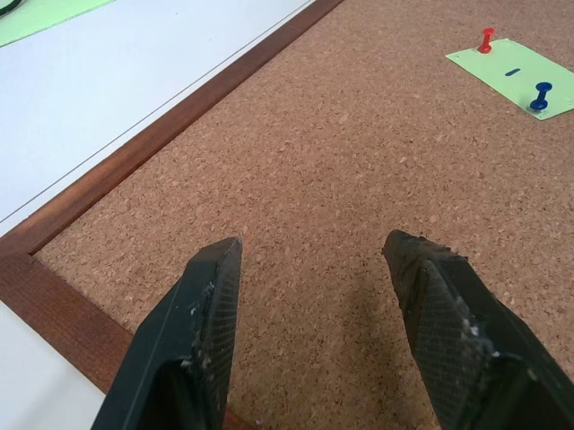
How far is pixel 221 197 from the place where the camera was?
16.0 cm

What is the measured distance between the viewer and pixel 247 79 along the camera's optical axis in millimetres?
218

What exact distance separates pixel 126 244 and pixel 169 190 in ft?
0.11

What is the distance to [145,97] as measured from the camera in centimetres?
22.6

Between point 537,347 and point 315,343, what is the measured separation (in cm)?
6.9

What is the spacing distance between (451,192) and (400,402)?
9.1 cm

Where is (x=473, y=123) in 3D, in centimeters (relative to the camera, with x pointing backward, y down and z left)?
(-18.1, -4.9, -9.7)

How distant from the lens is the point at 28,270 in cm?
13.9

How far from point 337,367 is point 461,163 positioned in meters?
0.11

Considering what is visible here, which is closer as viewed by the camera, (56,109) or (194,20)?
(56,109)

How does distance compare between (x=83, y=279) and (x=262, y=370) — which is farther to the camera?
(x=83, y=279)

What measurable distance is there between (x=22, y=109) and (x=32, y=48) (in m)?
0.09

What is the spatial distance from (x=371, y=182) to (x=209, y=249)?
3.44 inches

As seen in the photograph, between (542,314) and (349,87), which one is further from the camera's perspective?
(349,87)

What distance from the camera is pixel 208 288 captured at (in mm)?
72

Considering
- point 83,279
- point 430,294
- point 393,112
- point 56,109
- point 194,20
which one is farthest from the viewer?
point 194,20

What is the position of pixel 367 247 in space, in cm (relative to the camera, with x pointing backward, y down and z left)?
(-13.9, 1.2, -3.1)

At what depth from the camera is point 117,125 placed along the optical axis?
209 mm

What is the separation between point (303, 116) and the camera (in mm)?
192

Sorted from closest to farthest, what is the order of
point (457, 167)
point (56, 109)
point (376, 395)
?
point (376, 395) → point (457, 167) → point (56, 109)

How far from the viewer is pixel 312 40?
0.24m

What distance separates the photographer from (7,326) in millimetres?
132

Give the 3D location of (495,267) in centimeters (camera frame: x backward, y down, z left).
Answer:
(-13.1, 1.9, -7.8)
